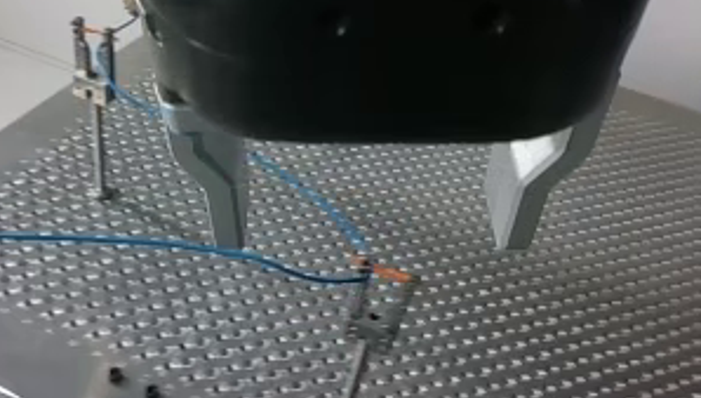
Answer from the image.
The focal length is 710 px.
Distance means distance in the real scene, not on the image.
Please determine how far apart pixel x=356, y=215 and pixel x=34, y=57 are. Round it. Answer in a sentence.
Going straight from pixel x=356, y=215 to pixel x=34, y=57 covers 163 cm.
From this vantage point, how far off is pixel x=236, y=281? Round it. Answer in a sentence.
Pixel x=236, y=281 has a depth from the camera of 59 cm.
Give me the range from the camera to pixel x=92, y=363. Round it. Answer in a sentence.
The camera sees pixel x=92, y=363 at a depth of 50 cm.
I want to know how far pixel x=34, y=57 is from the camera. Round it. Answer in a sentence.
Measured from the camera, pixel x=34, y=57 is 198 cm away.
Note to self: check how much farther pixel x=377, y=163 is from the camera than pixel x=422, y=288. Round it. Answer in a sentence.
The additional distance from the camera to pixel x=377, y=163, beyond pixel x=422, y=288, is 12 cm.
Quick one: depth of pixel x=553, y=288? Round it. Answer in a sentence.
Pixel x=553, y=288 is at a depth of 64 cm.
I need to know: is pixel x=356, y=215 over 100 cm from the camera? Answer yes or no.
No
